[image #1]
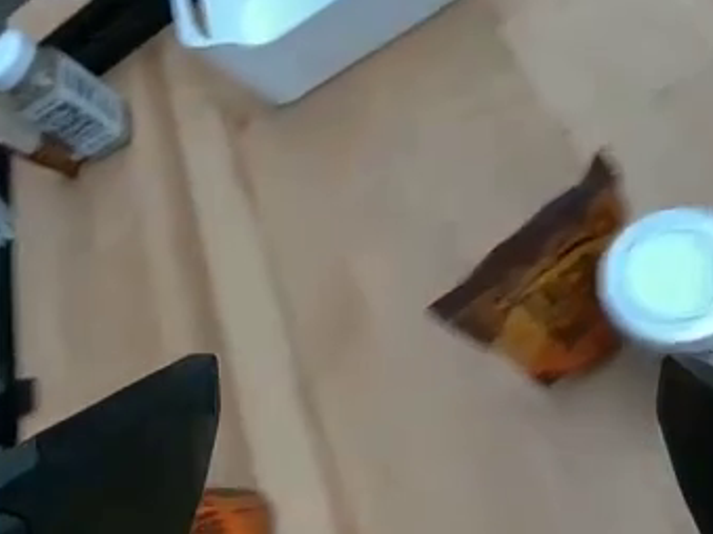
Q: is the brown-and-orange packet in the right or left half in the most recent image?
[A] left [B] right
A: [B]
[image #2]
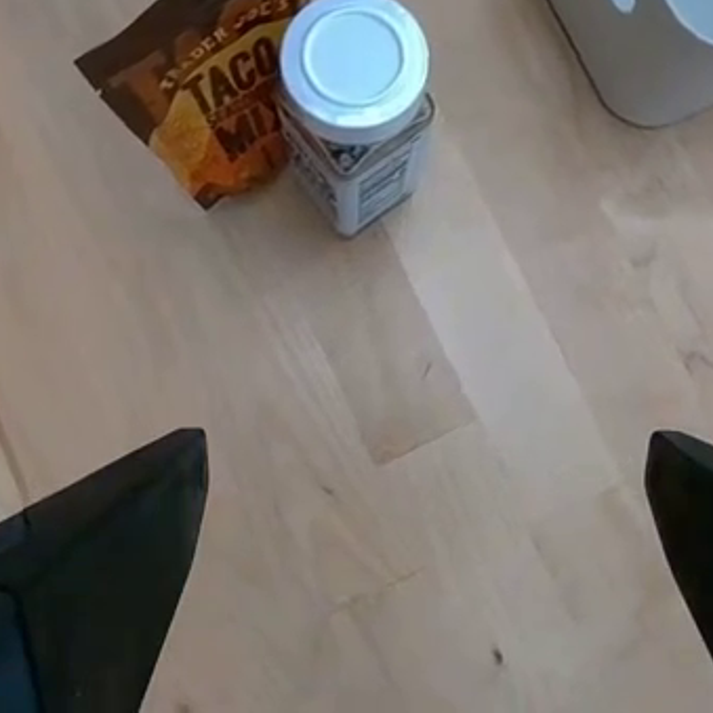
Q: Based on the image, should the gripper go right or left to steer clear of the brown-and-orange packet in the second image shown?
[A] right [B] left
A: [A]
